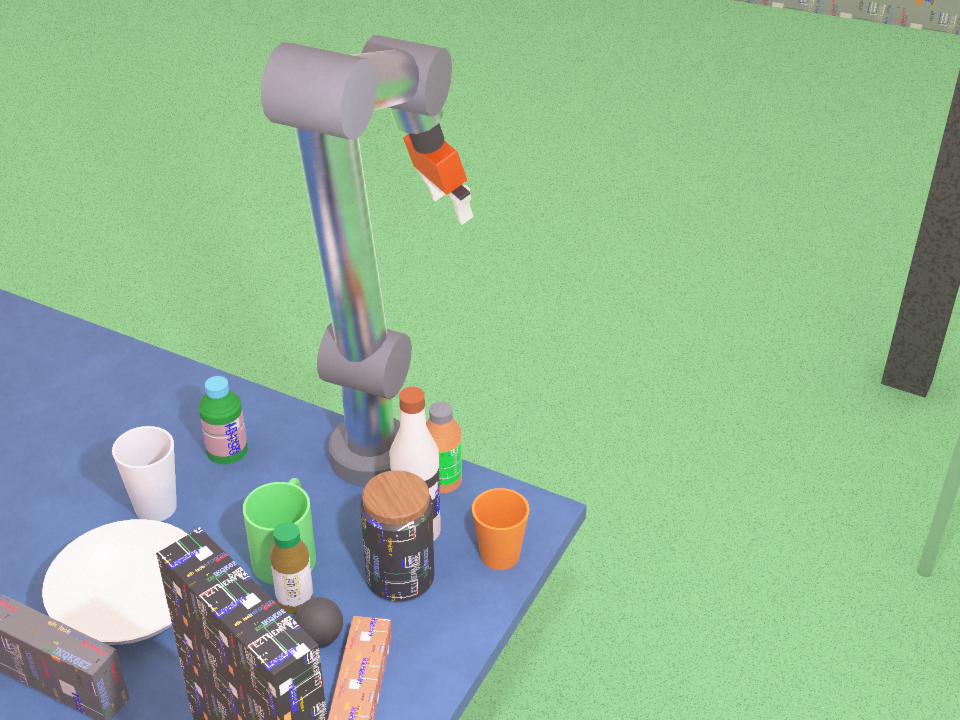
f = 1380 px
[request] how far apart the bottle at (222, 422) and the bowl at (112, 582)
Use cm. Number only.
[reply] 25
[request] Estimate depth: the bowl at (112, 582). Use cm. Number only.
[reply] 171
[request] Give me the range from the camera to the spot at (54, 587). Use cm. Number only.
[reply] 166
[request] distance camera the bottle at (222, 422)
Use cm. Number only.
[reply] 182
[request] I'd like the distance from the camera to the cup at (150, 480). Use cm. Number only.
[reply] 173
[request] hey which is further back, the spot at (291, 559) or the spot at (576, 205)
[reply] spot at (576, 205)
[request] Give the 3D distance separating the spot at (576, 205) and the spot at (328, 403). Use cm. Number only.
[reply] 99
[request] please estimate depth for the spot at (634, 70)
Use cm. Number only.
[reply] 425
